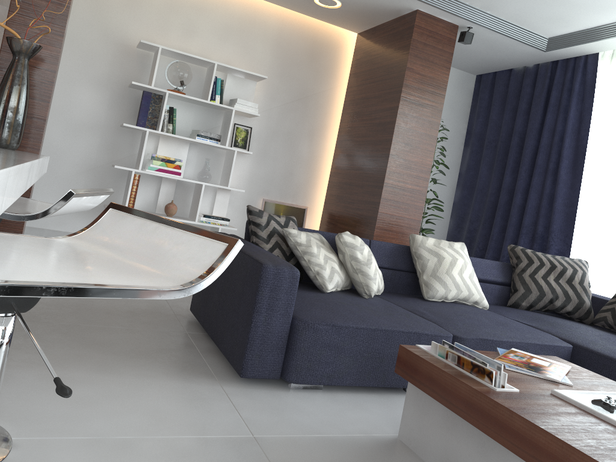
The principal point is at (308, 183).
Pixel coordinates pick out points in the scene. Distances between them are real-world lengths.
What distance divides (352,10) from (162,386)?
12.6 feet

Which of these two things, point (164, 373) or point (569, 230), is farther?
point (569, 230)

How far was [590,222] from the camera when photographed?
463 centimetres

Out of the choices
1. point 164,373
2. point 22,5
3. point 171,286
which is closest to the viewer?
point 171,286

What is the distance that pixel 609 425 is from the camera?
146cm

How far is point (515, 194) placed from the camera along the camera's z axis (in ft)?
17.2

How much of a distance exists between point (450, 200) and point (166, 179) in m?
3.18

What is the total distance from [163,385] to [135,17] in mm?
3660

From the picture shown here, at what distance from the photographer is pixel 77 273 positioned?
0.71 m

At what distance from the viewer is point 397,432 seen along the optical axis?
198 cm

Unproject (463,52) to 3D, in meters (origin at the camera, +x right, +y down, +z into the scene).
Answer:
(1.58, -1.34, 5.41)

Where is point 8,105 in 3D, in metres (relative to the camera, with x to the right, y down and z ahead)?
(-3.03, -0.79, 5.37)

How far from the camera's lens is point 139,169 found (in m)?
4.50

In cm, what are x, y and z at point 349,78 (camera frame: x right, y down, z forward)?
(43, -108, 545)

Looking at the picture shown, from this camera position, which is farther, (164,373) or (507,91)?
(507,91)

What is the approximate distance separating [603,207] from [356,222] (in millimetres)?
2096

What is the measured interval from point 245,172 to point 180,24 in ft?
4.92

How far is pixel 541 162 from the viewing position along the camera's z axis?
507 centimetres

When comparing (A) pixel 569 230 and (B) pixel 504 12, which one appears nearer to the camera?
(B) pixel 504 12

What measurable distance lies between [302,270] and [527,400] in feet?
5.29

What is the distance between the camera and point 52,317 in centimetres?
252

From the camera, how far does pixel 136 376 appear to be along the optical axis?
2.02 meters

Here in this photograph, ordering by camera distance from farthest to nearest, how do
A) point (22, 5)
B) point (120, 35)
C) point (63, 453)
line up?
point (120, 35) > point (22, 5) > point (63, 453)
